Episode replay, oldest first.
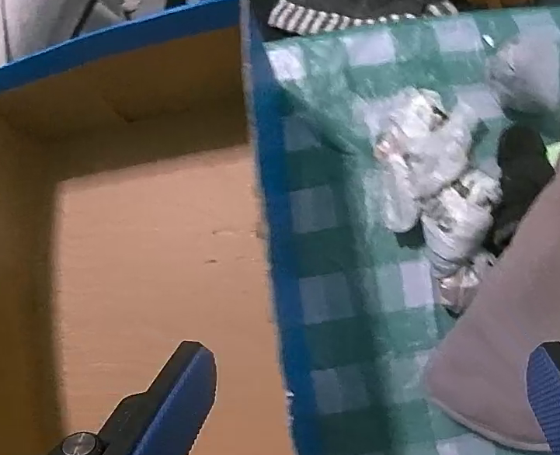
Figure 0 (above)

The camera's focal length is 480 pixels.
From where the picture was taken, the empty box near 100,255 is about 34 centimetres away.
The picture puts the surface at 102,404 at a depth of 32 centimetres.
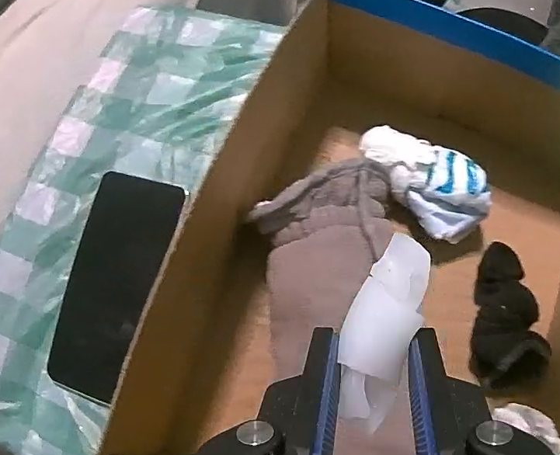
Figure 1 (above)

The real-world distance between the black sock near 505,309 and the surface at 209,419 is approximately 20 centimetres.
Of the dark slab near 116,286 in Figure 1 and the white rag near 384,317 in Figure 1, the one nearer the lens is the white rag.
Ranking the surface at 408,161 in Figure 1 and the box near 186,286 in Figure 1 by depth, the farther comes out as the surface at 408,161 in Figure 1.
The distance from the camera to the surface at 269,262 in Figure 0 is 20 centimetres.
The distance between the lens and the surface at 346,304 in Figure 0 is 30 centimetres.
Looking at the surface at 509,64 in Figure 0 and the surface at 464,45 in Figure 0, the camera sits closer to the surface at 509,64 in Figure 0.
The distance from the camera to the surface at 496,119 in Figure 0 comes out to 31 centimetres.
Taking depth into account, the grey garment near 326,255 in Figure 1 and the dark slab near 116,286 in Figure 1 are 15 centimetres apart.
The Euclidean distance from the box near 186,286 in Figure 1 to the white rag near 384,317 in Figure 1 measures 15 centimetres.
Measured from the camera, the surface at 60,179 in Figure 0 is 37 centimetres away.
